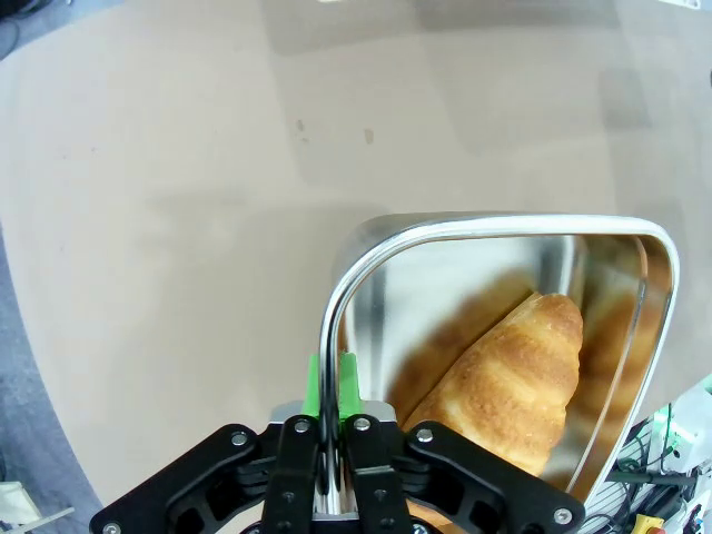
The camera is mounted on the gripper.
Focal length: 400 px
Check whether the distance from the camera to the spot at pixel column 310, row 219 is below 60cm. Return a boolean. true
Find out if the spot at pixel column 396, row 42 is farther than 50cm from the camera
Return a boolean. false
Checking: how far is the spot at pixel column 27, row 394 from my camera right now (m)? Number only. 1.194
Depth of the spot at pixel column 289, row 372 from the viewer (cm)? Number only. 35.4
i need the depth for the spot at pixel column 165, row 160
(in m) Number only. 0.312
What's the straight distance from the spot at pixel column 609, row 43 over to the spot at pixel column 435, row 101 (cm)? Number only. 25.2
